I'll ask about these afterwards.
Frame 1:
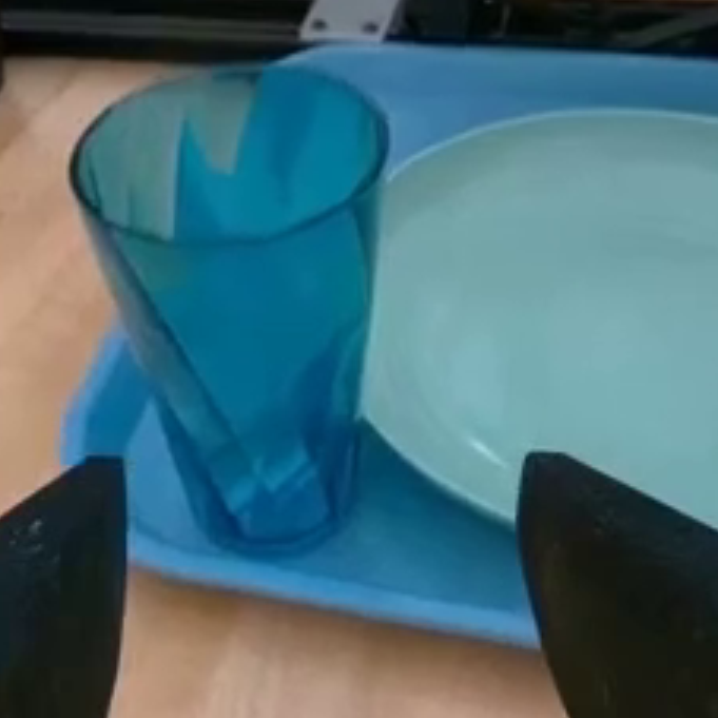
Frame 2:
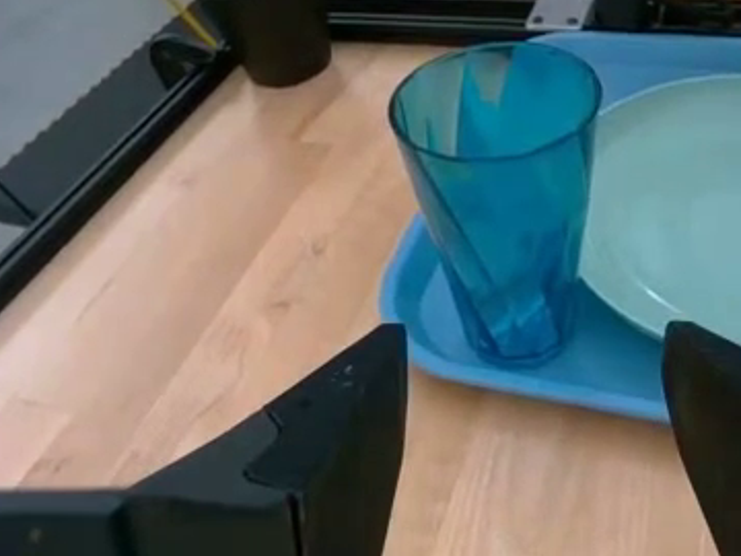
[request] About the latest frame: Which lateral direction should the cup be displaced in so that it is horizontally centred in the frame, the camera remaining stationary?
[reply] Left.
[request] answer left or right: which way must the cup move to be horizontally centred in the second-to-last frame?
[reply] Right.
